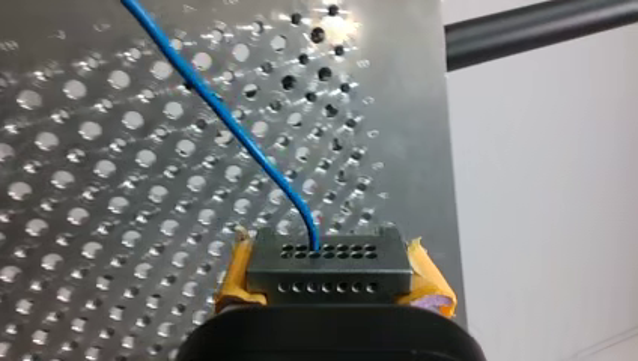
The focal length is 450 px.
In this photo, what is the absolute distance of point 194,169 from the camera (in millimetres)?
241

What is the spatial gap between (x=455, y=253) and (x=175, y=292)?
0.181 meters

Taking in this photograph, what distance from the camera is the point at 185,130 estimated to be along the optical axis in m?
0.233

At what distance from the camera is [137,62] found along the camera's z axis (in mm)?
217

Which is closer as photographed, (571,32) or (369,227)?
(369,227)

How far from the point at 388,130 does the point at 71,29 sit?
0.550ft

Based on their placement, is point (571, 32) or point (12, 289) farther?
point (571, 32)

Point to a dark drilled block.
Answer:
[331, 274]

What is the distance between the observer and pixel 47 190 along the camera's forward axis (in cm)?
22.4

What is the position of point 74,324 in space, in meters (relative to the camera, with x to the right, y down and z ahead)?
(-0.135, 0.072, 0.249)

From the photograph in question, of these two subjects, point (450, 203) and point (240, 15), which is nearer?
point (240, 15)

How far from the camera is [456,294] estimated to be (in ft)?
1.046

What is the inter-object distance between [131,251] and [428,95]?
18.8cm

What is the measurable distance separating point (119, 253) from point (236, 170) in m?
0.076

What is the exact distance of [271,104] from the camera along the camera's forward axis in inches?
9.49

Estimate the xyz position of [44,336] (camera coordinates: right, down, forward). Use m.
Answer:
(-0.150, 0.078, 0.246)

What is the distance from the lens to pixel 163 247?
0.250 m

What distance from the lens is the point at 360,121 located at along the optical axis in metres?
0.258
